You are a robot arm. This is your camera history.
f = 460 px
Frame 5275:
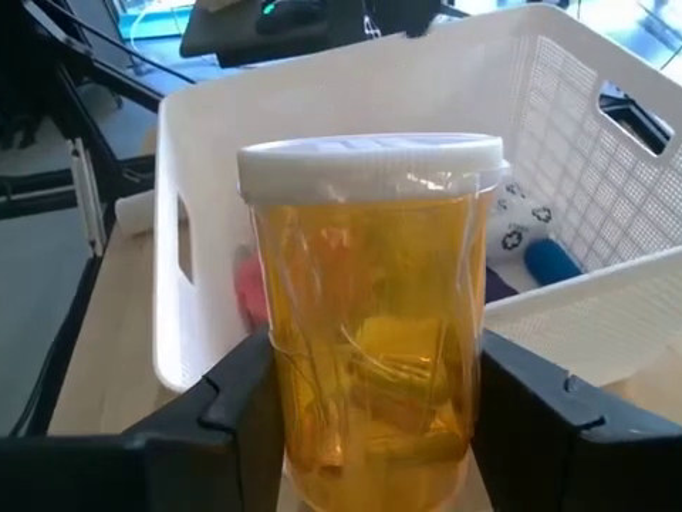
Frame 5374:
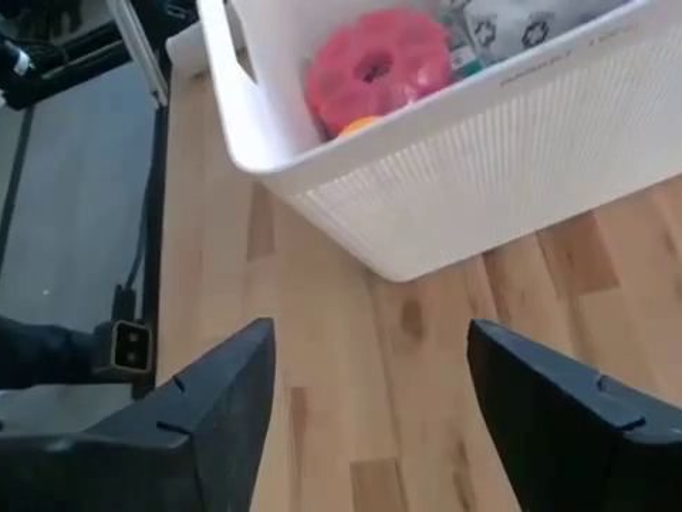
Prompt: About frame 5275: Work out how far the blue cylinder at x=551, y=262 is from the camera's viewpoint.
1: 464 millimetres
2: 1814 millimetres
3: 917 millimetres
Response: 1

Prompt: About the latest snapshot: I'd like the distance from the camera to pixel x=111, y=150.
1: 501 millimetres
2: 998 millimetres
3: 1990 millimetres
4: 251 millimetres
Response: 3

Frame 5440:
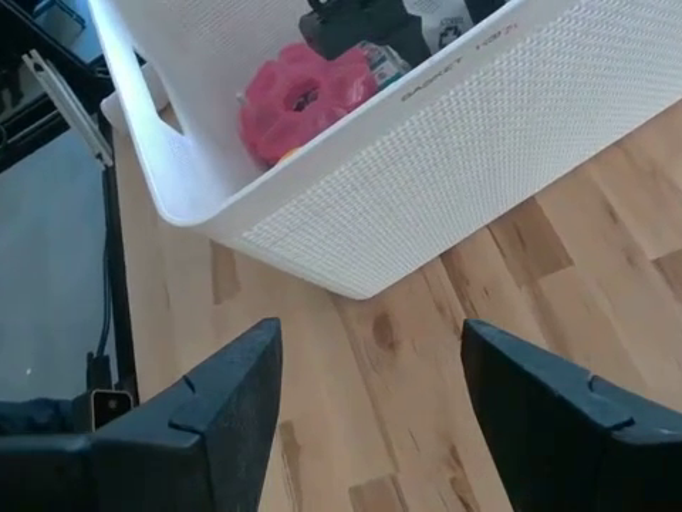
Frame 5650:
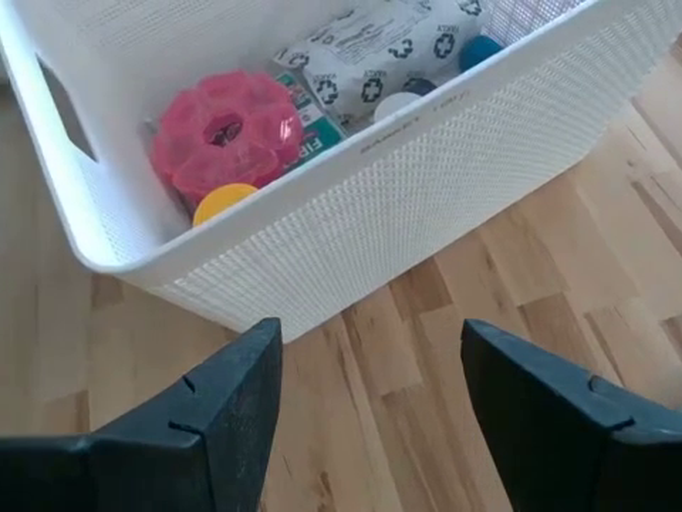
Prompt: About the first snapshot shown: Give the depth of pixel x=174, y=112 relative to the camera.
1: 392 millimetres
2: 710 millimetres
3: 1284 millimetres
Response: 1

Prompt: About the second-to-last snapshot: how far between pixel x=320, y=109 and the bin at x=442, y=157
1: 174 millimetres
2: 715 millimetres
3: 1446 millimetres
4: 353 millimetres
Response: 1

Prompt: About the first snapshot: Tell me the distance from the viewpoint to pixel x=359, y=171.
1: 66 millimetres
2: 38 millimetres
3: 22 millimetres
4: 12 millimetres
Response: 1

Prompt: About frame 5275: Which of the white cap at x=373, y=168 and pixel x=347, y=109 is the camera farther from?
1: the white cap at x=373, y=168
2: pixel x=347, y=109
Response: 2

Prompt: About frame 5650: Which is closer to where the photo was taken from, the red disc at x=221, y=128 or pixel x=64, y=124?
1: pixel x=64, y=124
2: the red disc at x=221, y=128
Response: 1

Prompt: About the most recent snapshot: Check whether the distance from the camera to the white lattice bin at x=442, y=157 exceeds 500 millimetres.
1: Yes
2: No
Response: 2

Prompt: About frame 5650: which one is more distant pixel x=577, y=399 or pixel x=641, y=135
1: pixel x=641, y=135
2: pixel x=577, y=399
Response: 1

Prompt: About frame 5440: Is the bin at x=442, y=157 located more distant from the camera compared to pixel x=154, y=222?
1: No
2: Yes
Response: 1

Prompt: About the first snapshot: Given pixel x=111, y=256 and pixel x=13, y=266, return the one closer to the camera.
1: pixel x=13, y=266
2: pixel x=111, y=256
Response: 2

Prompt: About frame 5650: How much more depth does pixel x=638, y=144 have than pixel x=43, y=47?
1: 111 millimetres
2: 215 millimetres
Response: 1

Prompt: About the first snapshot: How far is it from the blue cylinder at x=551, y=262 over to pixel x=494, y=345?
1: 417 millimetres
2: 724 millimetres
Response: 1

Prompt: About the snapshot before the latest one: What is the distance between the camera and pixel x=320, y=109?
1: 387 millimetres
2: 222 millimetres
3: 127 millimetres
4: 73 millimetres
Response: 1

